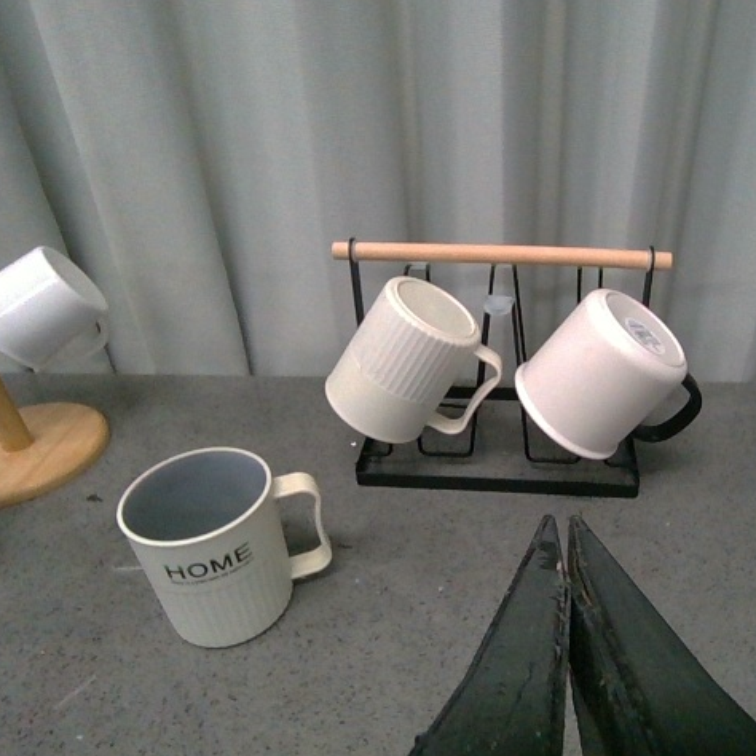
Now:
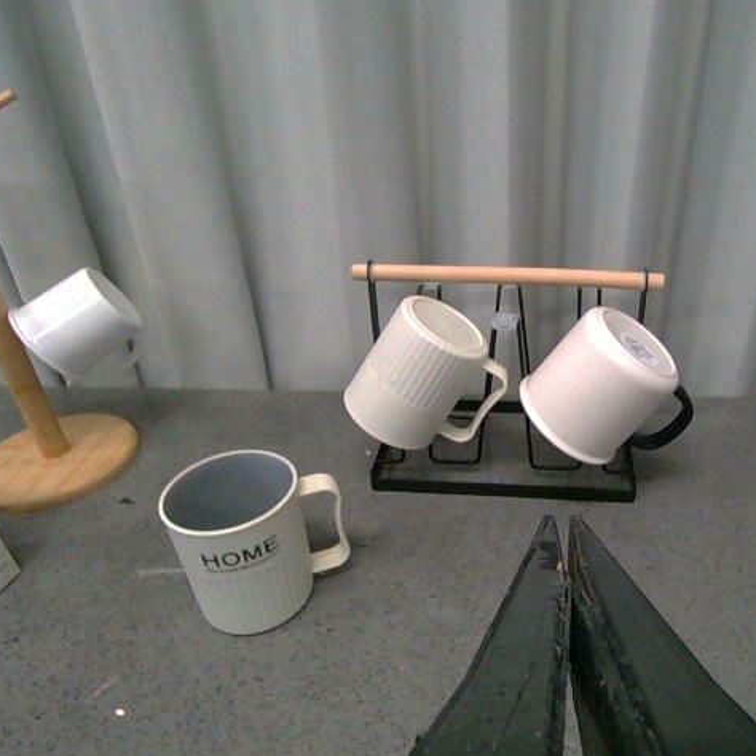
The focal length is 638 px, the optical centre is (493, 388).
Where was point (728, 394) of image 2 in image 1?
[735, 379]
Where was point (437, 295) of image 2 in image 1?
[426, 276]
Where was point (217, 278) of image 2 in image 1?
[190, 257]
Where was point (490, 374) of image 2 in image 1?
[483, 361]
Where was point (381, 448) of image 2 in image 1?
[367, 441]
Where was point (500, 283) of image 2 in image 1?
[493, 262]
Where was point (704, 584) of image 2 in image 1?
[712, 588]
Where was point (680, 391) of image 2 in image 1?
[688, 380]
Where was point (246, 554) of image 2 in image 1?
[214, 564]
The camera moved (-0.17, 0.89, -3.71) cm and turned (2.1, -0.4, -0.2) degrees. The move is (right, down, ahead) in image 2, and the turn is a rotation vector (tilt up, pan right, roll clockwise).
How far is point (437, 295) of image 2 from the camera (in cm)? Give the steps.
In image 1: (426, 276)
Lens distortion: small
Without the rotation = (426, 276) rotated by (-2.1, 0.4, 0.2) degrees = (431, 300)
Disparity in x = 431 - 437 = -6 px, too small to triangulate
Depth ≈ 54.2 cm
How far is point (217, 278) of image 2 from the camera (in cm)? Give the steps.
In image 1: (190, 257)
Lens distortion: small
Without the rotation = (190, 257) rotated by (-2.1, 0.4, 0.2) degrees = (198, 281)
Disparity in x = 198 - 217 = -19 px
Pixels from centre = 198 - 493 = -295 px
Depth = (focal length × move right - pixels from centre × move ahead) / disparity = (638 × (-0.17) - (-295) × (-3.71)) / (-19) = (-108.46 - 1094.45) / (-19) = -1202.91 / (-19) = 63.3 cm
